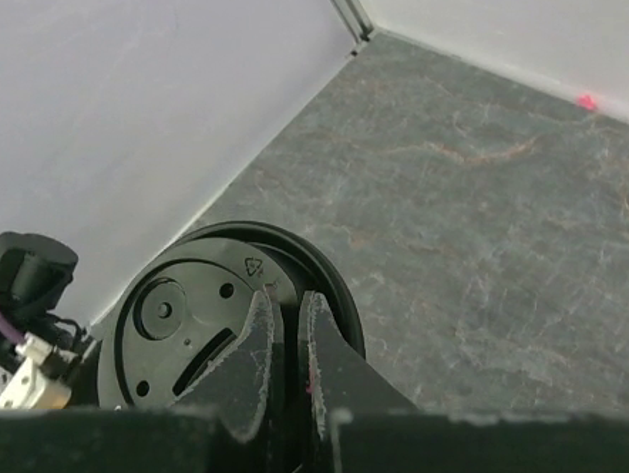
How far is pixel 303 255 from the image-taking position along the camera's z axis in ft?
0.56

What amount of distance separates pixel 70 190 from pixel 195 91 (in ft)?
0.75

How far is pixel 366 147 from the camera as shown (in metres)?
0.72

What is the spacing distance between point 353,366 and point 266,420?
0.03 metres

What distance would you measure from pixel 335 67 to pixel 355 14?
86 mm

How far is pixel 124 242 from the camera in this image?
0.88 m

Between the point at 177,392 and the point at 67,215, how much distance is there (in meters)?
0.72

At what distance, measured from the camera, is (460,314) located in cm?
53.7

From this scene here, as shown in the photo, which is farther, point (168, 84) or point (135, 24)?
point (168, 84)

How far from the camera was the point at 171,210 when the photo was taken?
89.4cm

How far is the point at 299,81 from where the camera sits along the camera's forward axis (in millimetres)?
896

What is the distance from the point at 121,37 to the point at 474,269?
1.754 ft

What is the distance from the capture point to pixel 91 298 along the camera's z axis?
2.948 ft

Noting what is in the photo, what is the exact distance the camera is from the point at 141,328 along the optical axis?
0.18 metres

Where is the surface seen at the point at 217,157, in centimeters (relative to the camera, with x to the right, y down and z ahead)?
(-15.6, -12.6, 88.8)

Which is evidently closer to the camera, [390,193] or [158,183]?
[390,193]

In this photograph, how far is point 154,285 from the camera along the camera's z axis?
17.9 centimetres

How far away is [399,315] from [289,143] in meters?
0.34

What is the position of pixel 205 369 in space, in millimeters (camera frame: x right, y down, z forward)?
(-32, 39, 165)

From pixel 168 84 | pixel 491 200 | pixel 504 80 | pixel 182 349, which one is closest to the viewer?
pixel 182 349

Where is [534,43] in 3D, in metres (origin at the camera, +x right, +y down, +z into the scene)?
(0.235, -0.206, 0.593)

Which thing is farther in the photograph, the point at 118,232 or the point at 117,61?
the point at 118,232

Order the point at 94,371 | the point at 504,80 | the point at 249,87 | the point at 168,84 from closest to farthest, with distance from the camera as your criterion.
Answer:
1. the point at 94,371
2. the point at 504,80
3. the point at 168,84
4. the point at 249,87
